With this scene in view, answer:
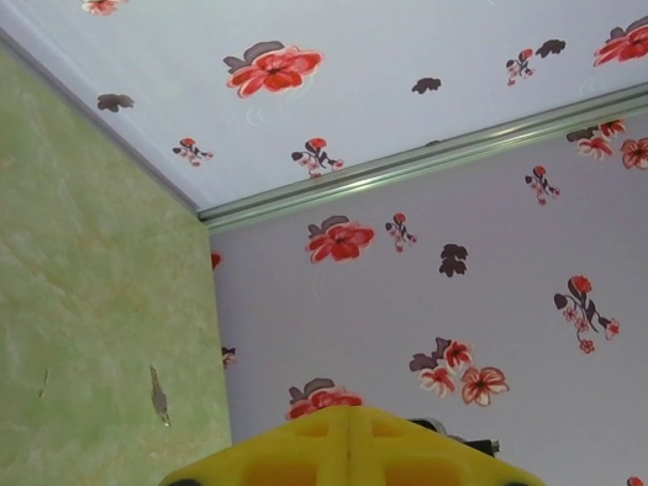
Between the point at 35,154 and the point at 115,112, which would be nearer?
the point at 35,154

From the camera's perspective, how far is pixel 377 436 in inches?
3.04

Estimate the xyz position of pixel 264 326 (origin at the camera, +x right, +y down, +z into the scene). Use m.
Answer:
(-0.098, 0.139, 0.811)

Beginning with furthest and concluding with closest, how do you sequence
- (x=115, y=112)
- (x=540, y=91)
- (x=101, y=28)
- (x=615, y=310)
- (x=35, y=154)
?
1. (x=540, y=91)
2. (x=615, y=310)
3. (x=115, y=112)
4. (x=101, y=28)
5. (x=35, y=154)

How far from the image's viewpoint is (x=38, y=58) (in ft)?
1.70

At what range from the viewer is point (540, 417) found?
67.6 cm

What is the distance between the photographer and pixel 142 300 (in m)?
0.58

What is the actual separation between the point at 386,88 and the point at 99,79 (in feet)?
1.20

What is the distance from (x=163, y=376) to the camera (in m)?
0.58

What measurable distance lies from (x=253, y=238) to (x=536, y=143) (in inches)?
20.37

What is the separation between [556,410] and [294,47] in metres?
0.61

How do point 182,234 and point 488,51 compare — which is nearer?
point 488,51

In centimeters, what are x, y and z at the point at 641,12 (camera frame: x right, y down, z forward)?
(42.8, -31.0, 63.4)

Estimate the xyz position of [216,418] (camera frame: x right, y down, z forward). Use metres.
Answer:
(-0.150, 0.246, 0.679)

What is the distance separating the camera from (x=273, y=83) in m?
0.63

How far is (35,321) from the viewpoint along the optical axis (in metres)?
0.41

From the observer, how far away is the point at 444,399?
71.2 centimetres

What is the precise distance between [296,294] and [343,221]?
5.90 inches

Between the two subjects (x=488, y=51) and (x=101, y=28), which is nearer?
(x=101, y=28)

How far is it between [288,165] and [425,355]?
1.225 feet

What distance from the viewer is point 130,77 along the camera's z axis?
1.874 ft

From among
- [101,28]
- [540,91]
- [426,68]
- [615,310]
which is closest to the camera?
[101,28]

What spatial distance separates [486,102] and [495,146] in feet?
0.30
